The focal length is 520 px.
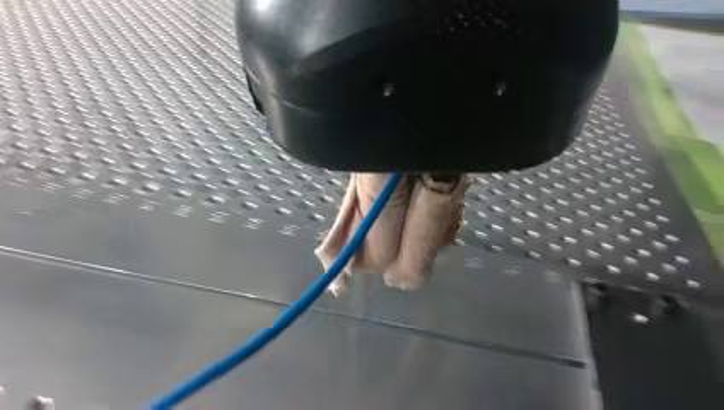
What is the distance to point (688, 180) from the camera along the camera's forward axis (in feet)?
1.178

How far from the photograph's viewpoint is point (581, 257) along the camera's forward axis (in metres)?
0.277

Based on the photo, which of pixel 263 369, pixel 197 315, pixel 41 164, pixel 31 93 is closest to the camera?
pixel 263 369

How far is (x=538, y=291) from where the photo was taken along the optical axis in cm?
25.3

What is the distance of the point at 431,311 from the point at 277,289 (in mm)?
71

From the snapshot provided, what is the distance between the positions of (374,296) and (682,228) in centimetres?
19.7

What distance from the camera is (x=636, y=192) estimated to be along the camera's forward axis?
13.43 inches

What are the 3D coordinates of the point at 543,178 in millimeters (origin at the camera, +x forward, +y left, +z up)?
(345, -117, 28)

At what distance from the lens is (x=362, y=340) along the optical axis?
0.218 m

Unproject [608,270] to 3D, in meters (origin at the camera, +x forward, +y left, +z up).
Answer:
(0.273, -0.126, -0.026)

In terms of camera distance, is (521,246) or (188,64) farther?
(188,64)

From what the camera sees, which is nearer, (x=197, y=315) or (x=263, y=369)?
(x=263, y=369)

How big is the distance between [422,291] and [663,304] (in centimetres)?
11.1

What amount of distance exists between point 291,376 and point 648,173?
11.48 inches

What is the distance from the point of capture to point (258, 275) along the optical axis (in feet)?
0.808

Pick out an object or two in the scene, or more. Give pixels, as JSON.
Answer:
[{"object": "blue cable", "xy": [282, 315]}]

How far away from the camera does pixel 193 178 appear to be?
1.031 feet

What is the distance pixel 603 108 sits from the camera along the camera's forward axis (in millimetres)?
455
